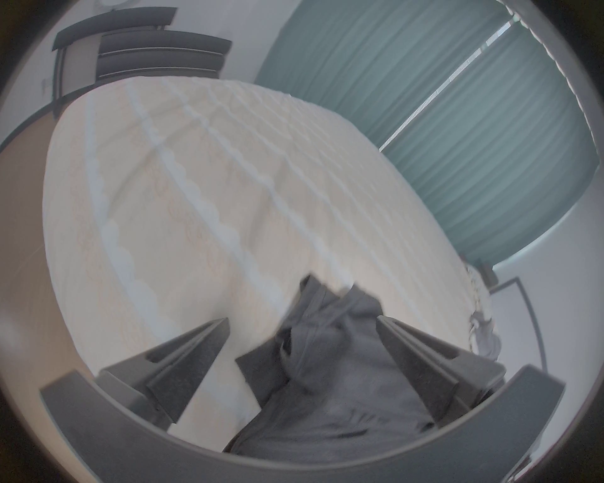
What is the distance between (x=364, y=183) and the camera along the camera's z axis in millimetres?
383

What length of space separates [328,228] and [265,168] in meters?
0.113

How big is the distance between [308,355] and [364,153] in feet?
2.345

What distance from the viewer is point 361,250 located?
224mm

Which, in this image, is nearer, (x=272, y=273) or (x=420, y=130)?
(x=272, y=273)

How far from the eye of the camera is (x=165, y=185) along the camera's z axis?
0.116 meters

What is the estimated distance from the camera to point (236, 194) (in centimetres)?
15.4

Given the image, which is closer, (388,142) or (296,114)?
(296,114)

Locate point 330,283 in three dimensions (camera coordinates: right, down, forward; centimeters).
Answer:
(3.1, 4.3, 16.5)

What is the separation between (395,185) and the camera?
0.638 m

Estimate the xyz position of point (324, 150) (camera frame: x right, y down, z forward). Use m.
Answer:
(0.057, -0.217, 0.356)

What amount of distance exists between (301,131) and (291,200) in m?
0.267

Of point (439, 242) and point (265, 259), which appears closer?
point (265, 259)

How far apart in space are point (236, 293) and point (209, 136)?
7.84 inches

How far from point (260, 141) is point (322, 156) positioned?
0.490 feet

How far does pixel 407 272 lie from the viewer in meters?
0.281

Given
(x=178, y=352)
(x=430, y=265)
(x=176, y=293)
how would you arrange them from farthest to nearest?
1. (x=430, y=265)
2. (x=176, y=293)
3. (x=178, y=352)

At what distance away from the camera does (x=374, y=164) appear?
597 millimetres

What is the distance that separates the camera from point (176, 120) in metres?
0.154

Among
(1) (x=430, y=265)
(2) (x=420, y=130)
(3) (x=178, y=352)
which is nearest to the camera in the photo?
(3) (x=178, y=352)

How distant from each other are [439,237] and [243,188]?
1.010m

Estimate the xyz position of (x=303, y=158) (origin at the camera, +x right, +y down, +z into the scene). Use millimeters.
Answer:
(4, -146, 270)

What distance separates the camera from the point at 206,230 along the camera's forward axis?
121mm
